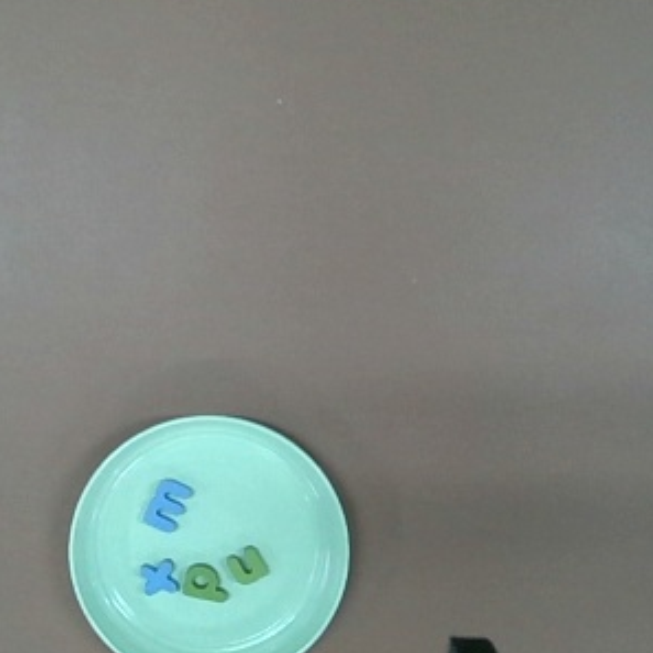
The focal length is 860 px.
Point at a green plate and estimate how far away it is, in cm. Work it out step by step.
Position in the image: (209, 535)
Opposite edges: (71, 551), (348, 551)
Size in pixels = 348 - 71 = 277 px
True size ≈ 19.8 cm
Depth = focal length × true size / size in pixels = 860 × 19.8 / 277 = 61.5 cm
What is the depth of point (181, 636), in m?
0.631
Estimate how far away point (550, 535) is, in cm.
63.3
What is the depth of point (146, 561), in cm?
62.8
